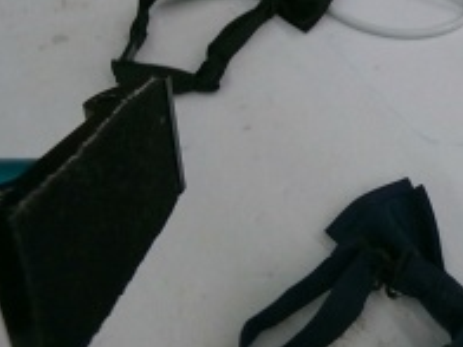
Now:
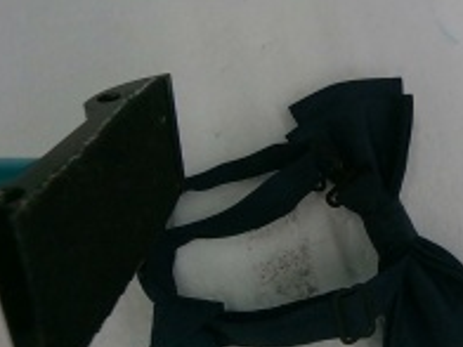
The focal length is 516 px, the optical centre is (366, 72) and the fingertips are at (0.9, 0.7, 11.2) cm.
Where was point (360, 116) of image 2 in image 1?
[387, 216]
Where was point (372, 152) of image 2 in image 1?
[409, 241]
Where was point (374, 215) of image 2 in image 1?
[433, 290]
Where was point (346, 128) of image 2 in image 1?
[379, 229]
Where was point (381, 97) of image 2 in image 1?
[398, 196]
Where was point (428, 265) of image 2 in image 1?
out of view
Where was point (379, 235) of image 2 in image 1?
[443, 307]
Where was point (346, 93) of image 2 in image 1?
[368, 202]
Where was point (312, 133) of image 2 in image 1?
[353, 242]
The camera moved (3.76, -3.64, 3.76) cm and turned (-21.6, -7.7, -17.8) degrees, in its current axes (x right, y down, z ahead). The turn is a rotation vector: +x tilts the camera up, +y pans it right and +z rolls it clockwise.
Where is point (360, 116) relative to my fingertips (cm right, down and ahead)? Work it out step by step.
Match in image 1: (387, 216)
Lens distortion: small
Without the rotation = (387, 216) rotated by (21.6, 7.7, 17.8) degrees = (441, 31)
Shift in y = 31 - 116 = -85 px
Pixels from centre = 31 - 72 = -41 px
Depth = (focal length * move down - pixels from centre * move ahead) / shift = (516 * (-3.64) - (-41) * 3.76) / (-85) = (-1878.24 - (-154.16)) / (-85) = -1724.08 / (-85) = 20.3 cm
Right of the camera = (x - centre x) * depth / focal length = (360 - 366) * 20.3 / 516 = -0.2 cm
Down from the camera = (y - centre y) * depth / focal length = (116 - 72) * 20.3 / 516 = 1.7 cm
From the fingertips = (right, down, depth) - fingertips = (-0.2, 1.7, 20.3) - (0.9, 0.7, 11.2) = (-1.1, 1.0, 9.1) cm
If I closed now, would that point be between the fingertips? no
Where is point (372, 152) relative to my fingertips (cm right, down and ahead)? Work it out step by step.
Match in image 1: (409, 241)
Lens distortion: small
Without the rotation = (409, 241) rotated by (21.6, 7.7, 17.8) degrees = (453, 60)
Shift in y = 60 - 152 = -92 px
Pixels from centre = 60 - 72 = -12 px
Depth = (focal length * move down - pixels from centre * move ahead) / shift = (516 * (-3.64) - (-12) * 3.76) / (-92) = (-1878.24 - (-45.12)) / (-92) = -1833.12 / (-92) = 19.9 cm
Right of the camera = (x - centre x) * depth / focal length = (372 - 366) * 19.9 / 516 = 0.2 cm
Down from the camera = (y - centre y) * depth / focal length = (152 - 72) * 19.9 / 516 = 3.1 cm
From the fingertips = (right, down, depth) - fingertips = (0.2, 3.1, 19.9) - (0.9, 0.7, 11.2) = (-0.7, 2.4, 8.7) cm
If I closed now, would that point be between the fingertips? no
